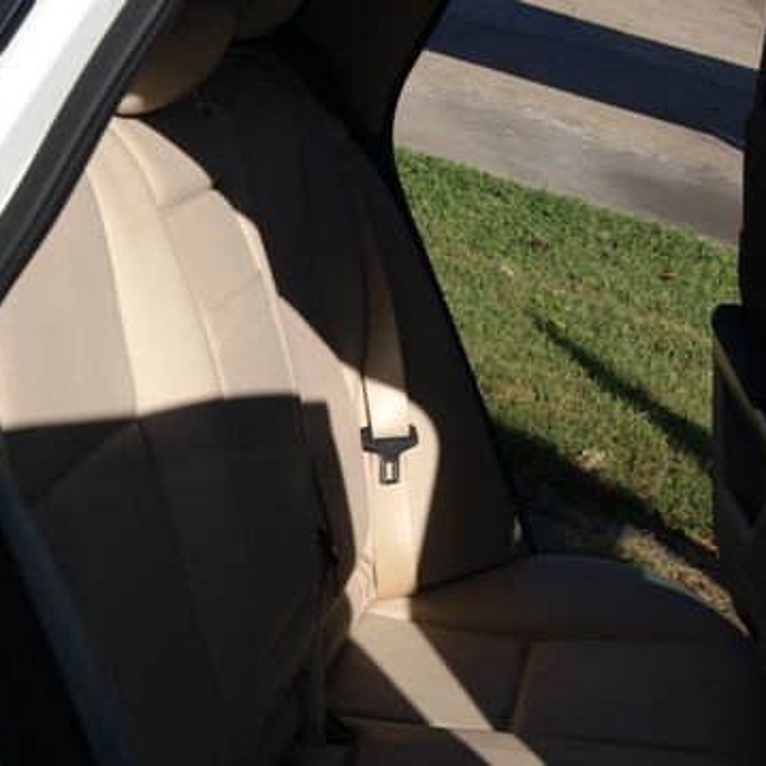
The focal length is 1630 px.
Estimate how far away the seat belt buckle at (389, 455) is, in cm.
195.0
